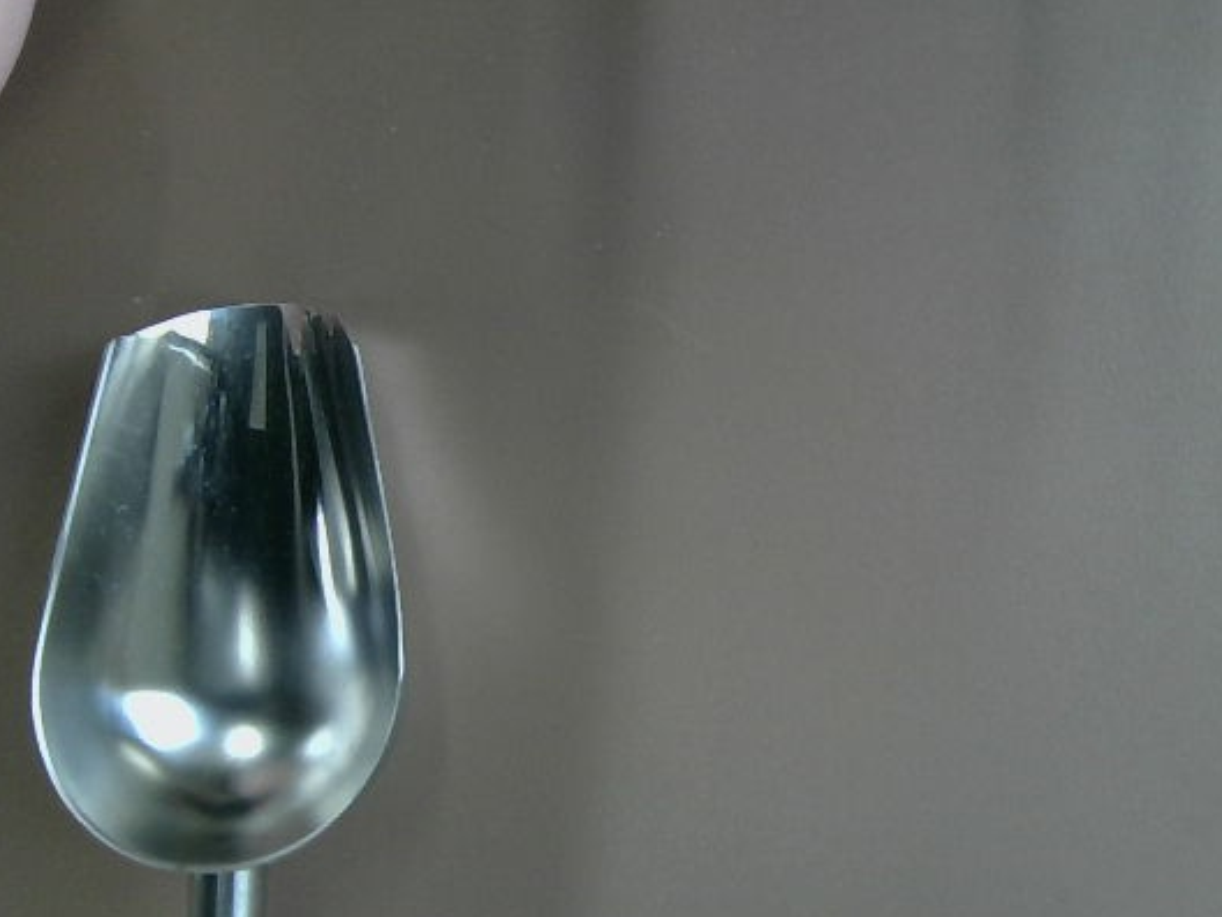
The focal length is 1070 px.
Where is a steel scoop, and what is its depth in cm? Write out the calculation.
Position in the image: (221, 656)
Endpoints: (180, 866), (288, 307)
Apparent size = sqrt((288 - 180)**2 + (866 - 307)**2) = 569 px
Physical size ~ 14.6 cm
Distance = focal length * physical size / apparent size = 1070 * 14.6 / 569 = 27.5 cm
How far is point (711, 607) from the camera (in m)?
0.30
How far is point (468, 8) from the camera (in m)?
0.29
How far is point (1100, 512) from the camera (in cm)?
29.2
